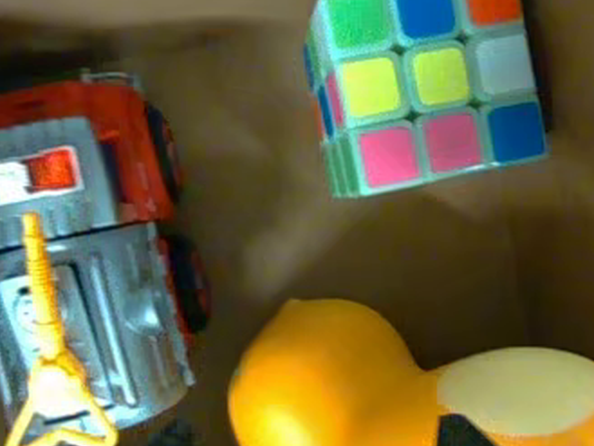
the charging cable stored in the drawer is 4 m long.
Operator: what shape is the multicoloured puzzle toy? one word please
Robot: cube
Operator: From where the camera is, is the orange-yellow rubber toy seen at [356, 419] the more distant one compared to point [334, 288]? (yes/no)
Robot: No.
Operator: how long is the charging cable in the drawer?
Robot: the charging cable is 4 m long.
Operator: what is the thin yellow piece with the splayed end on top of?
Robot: the red and grey toy vehicle
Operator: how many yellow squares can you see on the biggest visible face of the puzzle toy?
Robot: there are two yellow squares.
